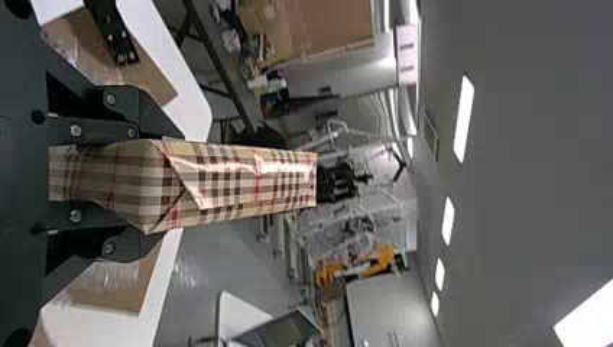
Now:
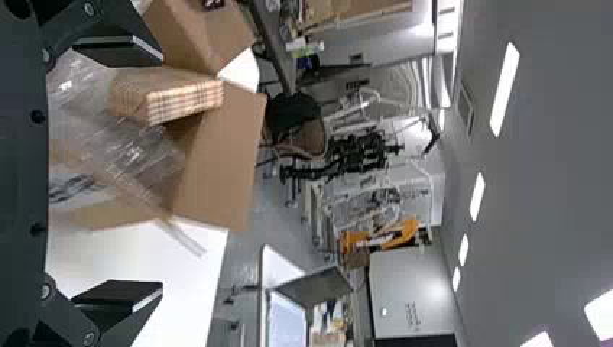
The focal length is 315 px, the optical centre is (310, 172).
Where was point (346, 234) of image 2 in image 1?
[322, 265]
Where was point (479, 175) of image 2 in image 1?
[447, 199]
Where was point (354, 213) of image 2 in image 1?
[329, 242]
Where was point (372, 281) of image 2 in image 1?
[351, 311]
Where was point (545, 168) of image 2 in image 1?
[507, 191]
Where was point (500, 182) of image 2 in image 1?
[469, 207]
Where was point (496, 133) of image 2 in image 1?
[460, 159]
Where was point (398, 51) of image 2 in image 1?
[364, 83]
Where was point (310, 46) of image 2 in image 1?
[271, 84]
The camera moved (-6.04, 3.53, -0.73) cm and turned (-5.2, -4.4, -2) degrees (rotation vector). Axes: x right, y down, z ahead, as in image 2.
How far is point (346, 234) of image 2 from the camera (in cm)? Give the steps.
Same point in image 1: (322, 265)
Lens distortion: small
Without the rotation = (322, 265) rotated by (5.2, 4.4, 2) degrees = (343, 236)
Shift in x = 343 - 346 = -3 px, too small to triangulate
Depth by eye ≈ 622.3 cm
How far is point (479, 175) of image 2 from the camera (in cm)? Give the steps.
Same point in image 1: (447, 199)
Lens distortion: small
Without the rotation = (447, 199) rotated by (5.2, 4.4, 2) degrees = (476, 176)
Shift in x = 476 - 479 = -3 px, too small to triangulate
Depth by eye ≈ 506.8 cm
